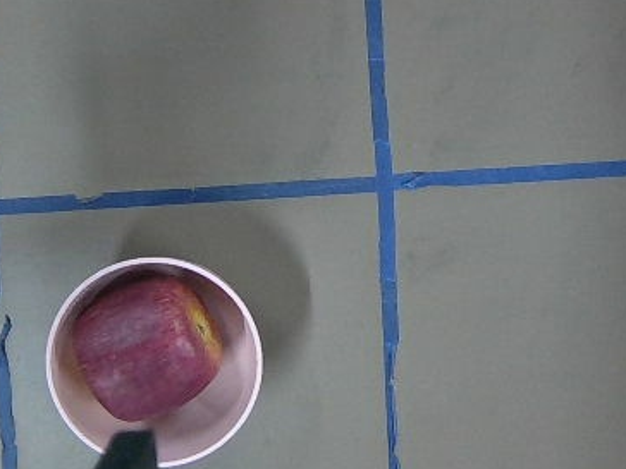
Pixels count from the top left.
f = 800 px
Input: How wide is the apple seen at <148, 344>, for grasping purposes?
Output: 7.5 centimetres.
Input: So how far away from us is the apple seen at <148, 344> in this picture?
Output: 43.3 centimetres.
